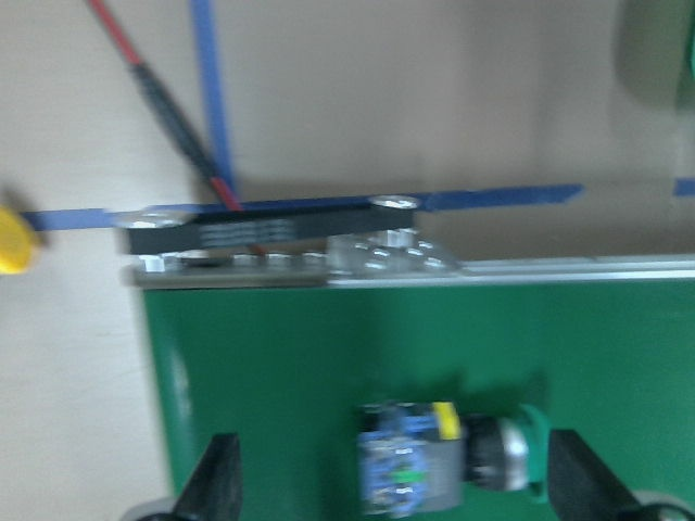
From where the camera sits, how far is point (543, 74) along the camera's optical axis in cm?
24.9

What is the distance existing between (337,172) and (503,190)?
88mm

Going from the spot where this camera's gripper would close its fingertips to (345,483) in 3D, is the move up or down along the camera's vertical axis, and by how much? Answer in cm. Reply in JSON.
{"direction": "down", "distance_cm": 4.2}

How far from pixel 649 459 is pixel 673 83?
186 mm

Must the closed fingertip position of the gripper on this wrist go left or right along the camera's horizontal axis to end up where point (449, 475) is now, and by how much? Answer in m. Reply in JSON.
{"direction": "right", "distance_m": 0.031}

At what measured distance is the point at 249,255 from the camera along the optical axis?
0.701 ft

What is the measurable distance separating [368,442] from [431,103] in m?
0.163

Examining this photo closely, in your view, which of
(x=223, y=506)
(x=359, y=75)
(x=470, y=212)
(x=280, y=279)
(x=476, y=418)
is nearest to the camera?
(x=223, y=506)

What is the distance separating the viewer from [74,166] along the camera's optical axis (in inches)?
9.74

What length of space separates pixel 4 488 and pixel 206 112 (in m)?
0.254

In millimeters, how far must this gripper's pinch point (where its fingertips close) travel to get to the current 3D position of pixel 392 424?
58

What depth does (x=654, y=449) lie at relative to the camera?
0.768 ft

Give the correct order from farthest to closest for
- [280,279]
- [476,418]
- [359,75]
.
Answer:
[359,75] → [476,418] → [280,279]

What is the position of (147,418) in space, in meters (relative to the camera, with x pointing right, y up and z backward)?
(-0.117, -0.090, -0.290)

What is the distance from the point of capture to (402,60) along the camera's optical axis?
24.3 centimetres

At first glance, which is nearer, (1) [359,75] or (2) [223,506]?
(2) [223,506]

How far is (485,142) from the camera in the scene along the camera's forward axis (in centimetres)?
25.7

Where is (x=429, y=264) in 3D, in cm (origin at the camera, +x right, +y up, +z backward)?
(3.3, -0.1, -21.2)

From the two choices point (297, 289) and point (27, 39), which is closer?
point (297, 289)

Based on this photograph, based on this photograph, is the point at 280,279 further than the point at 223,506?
Yes

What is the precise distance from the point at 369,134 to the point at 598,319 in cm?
13.6

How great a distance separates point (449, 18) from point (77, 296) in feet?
0.772

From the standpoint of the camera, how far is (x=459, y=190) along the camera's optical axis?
26.3 cm

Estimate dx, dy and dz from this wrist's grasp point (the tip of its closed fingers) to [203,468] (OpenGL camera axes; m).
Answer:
(-0.049, 0.006, 0.035)

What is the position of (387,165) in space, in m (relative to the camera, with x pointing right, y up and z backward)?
(0.019, 0.050, -0.257)

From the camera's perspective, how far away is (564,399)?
22.3 centimetres

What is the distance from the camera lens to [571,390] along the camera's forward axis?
221 mm
